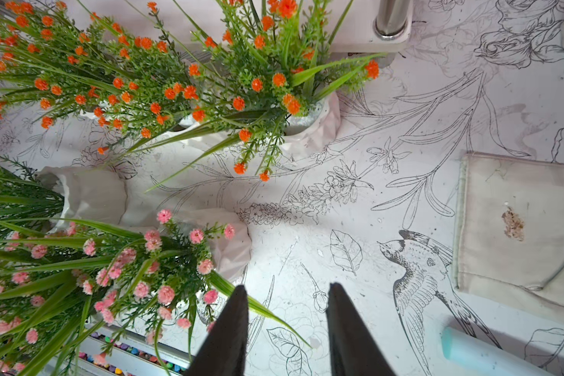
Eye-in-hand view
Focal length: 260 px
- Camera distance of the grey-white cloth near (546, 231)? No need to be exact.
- It's about 242 millimetres away.
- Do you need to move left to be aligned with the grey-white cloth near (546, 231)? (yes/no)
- No
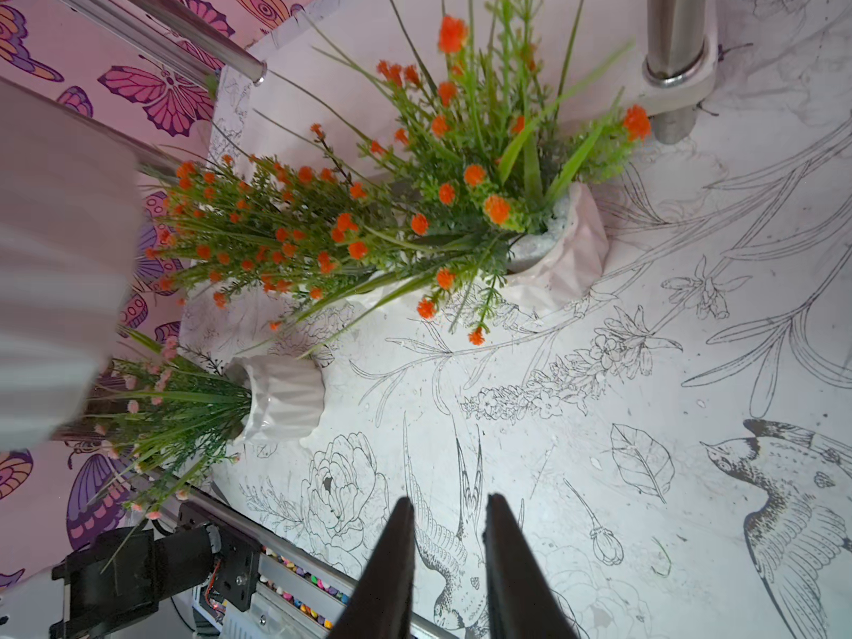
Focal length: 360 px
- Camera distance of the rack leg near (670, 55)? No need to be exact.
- It's about 187 millimetres away.
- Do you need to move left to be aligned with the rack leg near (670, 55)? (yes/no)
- No
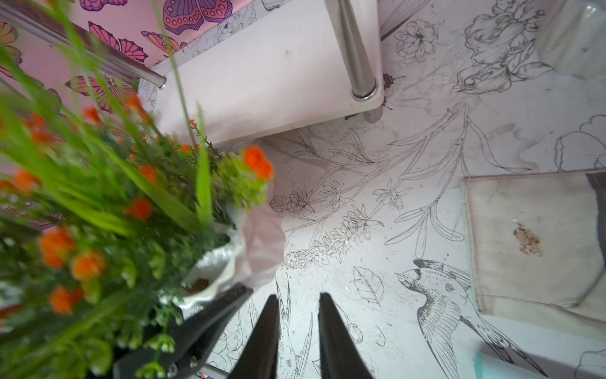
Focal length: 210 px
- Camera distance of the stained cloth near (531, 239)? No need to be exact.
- It's about 204 millimetres away.
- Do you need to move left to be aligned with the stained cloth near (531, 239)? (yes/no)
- No
